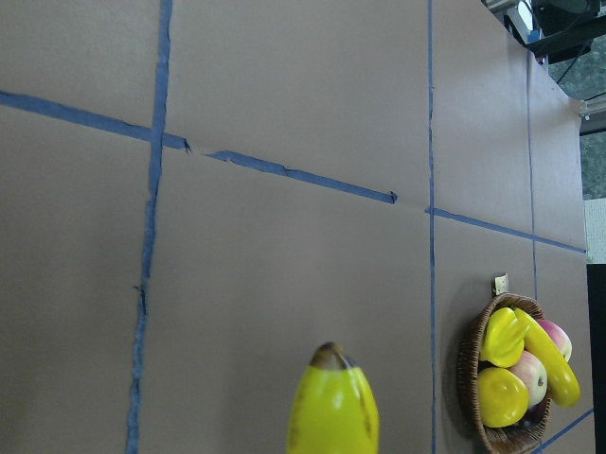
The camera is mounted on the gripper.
Question: camera-to-point (x=166, y=61) minus camera-to-point (x=311, y=375)? Answer in a sentence.
Answer: From the camera, point (x=166, y=61) is more distant than point (x=311, y=375) by 0.17 meters.

Question: What is the true 3D distance from point (x=444, y=338) to point (x=311, y=375)? Answer in a sentence.
Answer: The direct distance between point (x=444, y=338) and point (x=311, y=375) works out to 0.48 meters.

Question: Point (x=555, y=395) is how far from the camera? Answer in a sentence.
Answer: Point (x=555, y=395) appears at a camera distance of 0.64 meters.

Question: Please determine how far apart point (x=166, y=61) and point (x=555, y=395) are. Answer in a sentence.
Answer: The distance of point (x=166, y=61) from point (x=555, y=395) is about 0.68 meters.

Question: What's the camera depth reading for point (x=444, y=338)? Answer in a sentence.
Answer: The camera is separated from point (x=444, y=338) by 0.59 meters.

Question: Is point (x=21, y=96) further away from the camera than point (x=238, y=27)?
Answer: No

Question: how far away is point (x=513, y=199) from the camera in this shot
Answer in a sentence.
Answer: From the viewpoint of this photo, point (x=513, y=199) is 0.81 meters away.

Question: So how far is point (x=513, y=199) from point (x=238, y=27)? Answer in a sentence.
Answer: distance from point (x=513, y=199) to point (x=238, y=27) is roughly 0.63 meters

